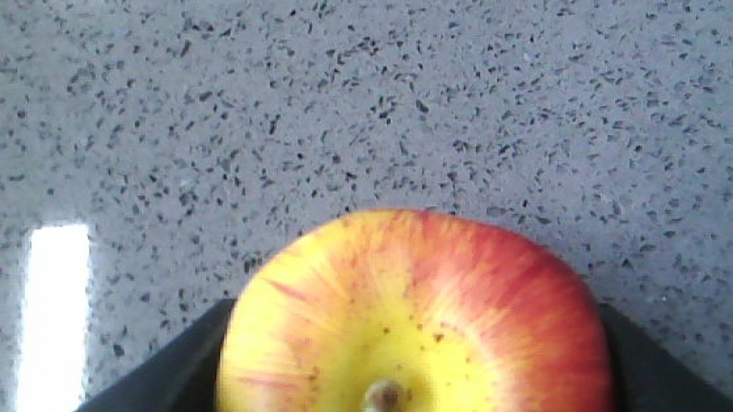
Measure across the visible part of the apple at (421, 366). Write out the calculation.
Actual span ≈ 6.0 cm
Endpoints: (219, 366), (609, 366)
Span in the image = 609 - 219 = 390 px
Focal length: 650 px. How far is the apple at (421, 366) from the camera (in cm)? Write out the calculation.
Depth = focal length · actual span / span in the image = 650 · 6.0 / 390 = 10.0 cm
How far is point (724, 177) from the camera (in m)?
0.168
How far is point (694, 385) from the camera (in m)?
0.094
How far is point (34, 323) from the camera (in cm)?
15.9
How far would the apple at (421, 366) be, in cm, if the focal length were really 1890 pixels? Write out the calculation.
Depth = focal length · actual span / span in the image = 1890 · 6.0 / 390 = 29.1 cm
